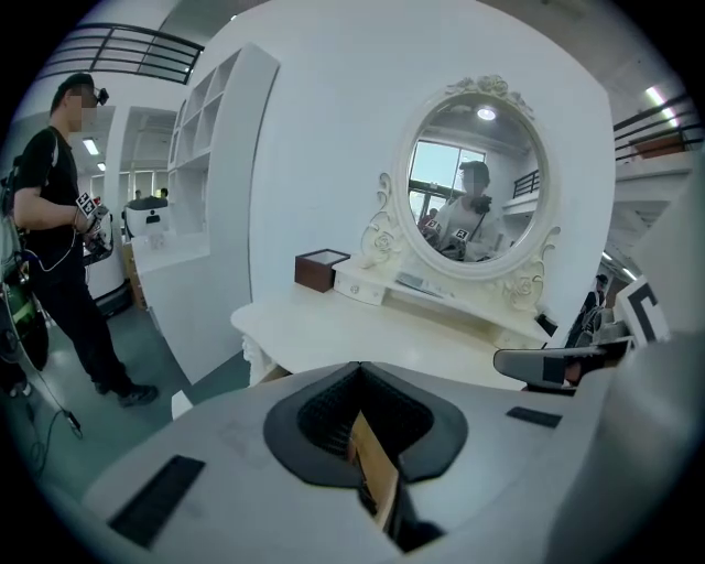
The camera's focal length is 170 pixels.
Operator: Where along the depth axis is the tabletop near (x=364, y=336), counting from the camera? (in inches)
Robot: 14.7
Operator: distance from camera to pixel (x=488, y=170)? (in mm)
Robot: 369
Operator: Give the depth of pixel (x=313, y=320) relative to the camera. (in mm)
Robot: 395
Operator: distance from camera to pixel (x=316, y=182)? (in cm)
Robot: 60.5
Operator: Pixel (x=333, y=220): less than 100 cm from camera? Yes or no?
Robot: Yes.
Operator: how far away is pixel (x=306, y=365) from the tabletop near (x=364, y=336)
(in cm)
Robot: 14.8
